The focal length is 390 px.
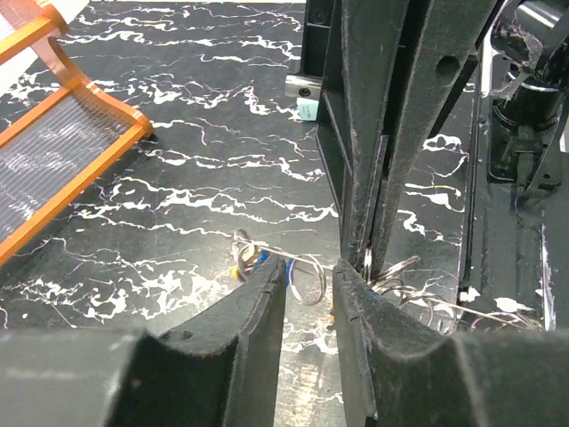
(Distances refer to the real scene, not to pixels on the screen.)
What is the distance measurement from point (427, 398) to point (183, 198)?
43.4 cm

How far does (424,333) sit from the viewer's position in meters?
0.073

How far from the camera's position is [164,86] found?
57.4 centimetres

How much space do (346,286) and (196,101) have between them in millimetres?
489

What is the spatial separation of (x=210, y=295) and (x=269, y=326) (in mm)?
290

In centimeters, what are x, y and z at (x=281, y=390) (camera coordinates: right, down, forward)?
(-0.2, 14.7, 31.9)

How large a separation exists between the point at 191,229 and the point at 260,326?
1.162 feet

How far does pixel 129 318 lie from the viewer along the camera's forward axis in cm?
38.4

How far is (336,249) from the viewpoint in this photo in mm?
378

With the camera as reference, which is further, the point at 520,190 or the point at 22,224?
the point at 22,224

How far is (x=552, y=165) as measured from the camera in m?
0.370

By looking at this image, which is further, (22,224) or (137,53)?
(137,53)

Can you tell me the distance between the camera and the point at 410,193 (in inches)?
15.57

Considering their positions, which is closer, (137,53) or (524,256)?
(524,256)

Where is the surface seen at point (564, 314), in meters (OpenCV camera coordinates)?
(0.235, 0.084, 0.300)

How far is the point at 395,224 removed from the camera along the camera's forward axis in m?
0.379

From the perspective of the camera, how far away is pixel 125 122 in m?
0.518
